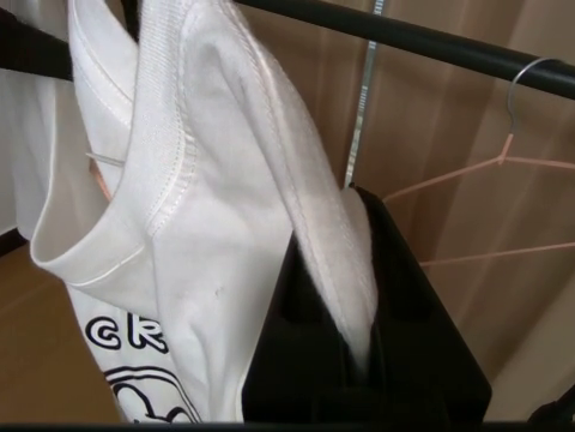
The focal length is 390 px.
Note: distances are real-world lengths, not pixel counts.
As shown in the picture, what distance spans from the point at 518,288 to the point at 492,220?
0.133 meters

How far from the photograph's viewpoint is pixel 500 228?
585 millimetres

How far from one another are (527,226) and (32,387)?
146.2 centimetres

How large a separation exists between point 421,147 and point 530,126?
155 mm

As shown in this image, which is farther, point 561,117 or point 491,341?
point 491,341

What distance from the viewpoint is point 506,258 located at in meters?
0.606

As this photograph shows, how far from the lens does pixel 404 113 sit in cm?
57.6

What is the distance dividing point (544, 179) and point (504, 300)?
0.803 feet

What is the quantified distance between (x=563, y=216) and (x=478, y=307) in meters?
0.253

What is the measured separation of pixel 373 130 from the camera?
0.626 metres

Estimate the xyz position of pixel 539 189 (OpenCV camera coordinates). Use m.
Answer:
(0.350, -0.038, 0.512)

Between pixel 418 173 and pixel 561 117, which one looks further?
pixel 418 173

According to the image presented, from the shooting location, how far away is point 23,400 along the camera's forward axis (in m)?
1.226

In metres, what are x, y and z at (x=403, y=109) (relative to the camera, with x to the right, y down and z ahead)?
(0.175, -0.161, 0.574)

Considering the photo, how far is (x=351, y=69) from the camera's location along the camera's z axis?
59.4cm

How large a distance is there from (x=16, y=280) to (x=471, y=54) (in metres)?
1.740

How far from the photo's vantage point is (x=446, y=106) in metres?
0.531

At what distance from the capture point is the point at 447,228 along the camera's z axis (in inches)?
25.61

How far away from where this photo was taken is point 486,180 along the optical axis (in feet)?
1.827

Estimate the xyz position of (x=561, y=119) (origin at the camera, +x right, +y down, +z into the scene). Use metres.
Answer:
(0.338, -0.119, 0.452)

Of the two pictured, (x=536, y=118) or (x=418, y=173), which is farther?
(x=418, y=173)
